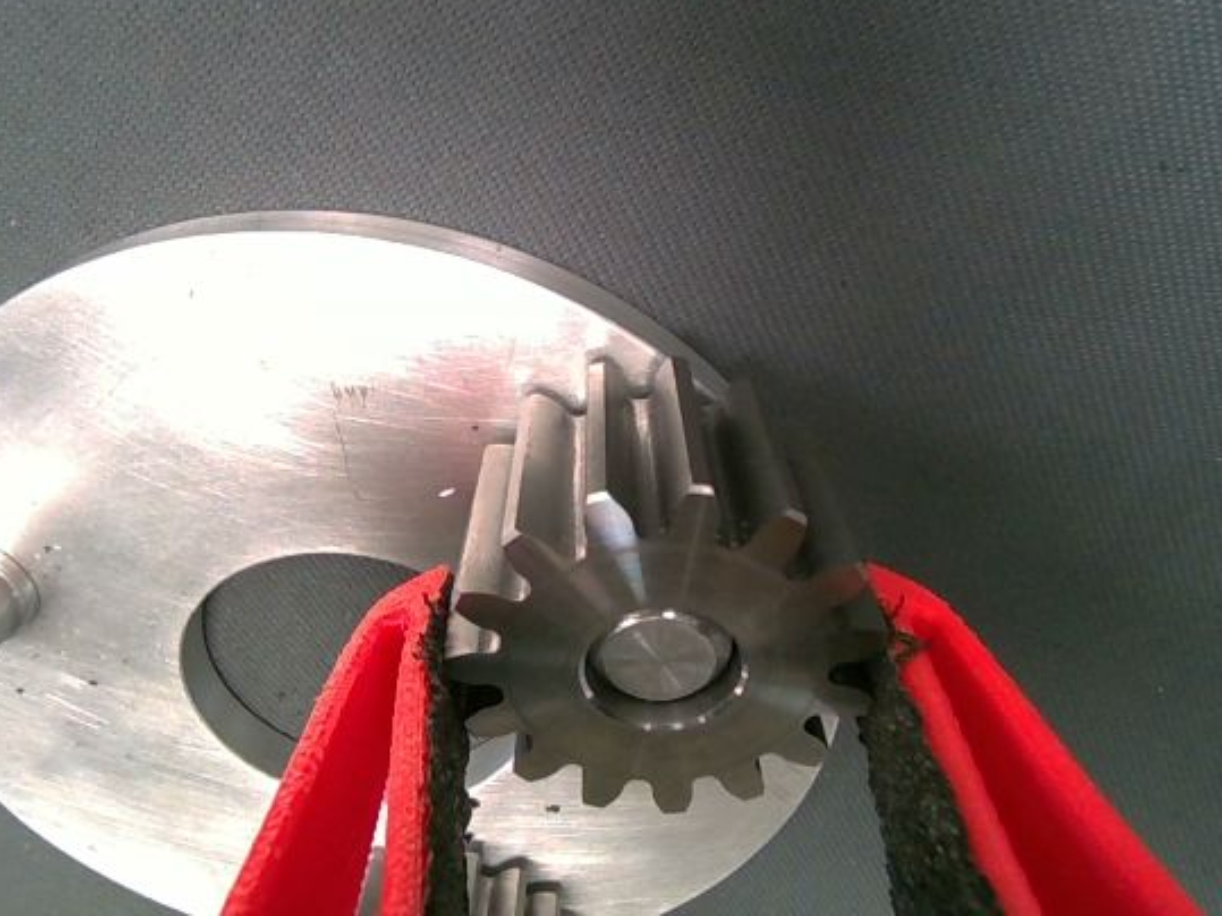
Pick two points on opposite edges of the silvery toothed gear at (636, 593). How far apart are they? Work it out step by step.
Actual size: about 4.9 cm
Endpoints: (532, 393), (741, 796)
Size in the image = sqrt((741 - 532)^2 + (796 - 393)^2) = 454 px
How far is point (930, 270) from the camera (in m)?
0.093
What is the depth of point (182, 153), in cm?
9.0
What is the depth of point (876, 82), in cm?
8.4
